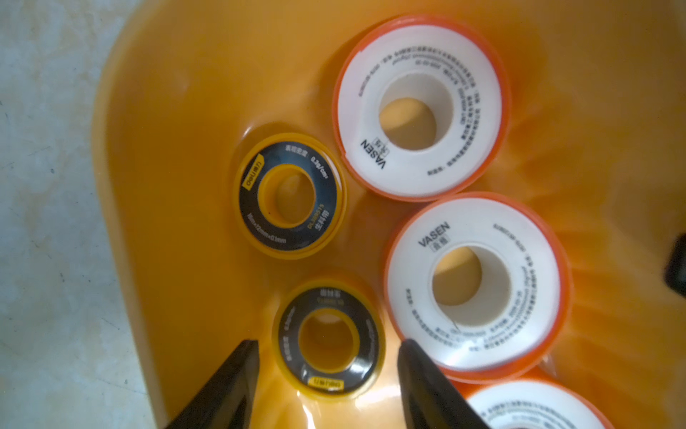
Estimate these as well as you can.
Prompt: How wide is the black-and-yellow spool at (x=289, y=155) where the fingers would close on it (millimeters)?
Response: 53 mm

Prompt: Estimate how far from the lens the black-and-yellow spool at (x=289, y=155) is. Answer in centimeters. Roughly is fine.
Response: 11 cm

